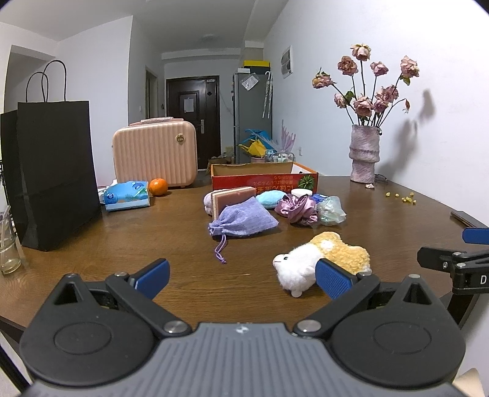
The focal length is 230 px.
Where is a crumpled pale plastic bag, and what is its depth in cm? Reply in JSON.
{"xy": [331, 210], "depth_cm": 46.9}
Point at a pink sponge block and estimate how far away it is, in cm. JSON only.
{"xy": [233, 198], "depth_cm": 49.9}
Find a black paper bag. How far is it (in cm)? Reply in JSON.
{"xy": [55, 170], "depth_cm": 38.6}
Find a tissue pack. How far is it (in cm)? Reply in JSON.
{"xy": [126, 195], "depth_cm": 58.9}
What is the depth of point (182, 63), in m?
4.268
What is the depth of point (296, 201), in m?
0.535
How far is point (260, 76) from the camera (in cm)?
304.2
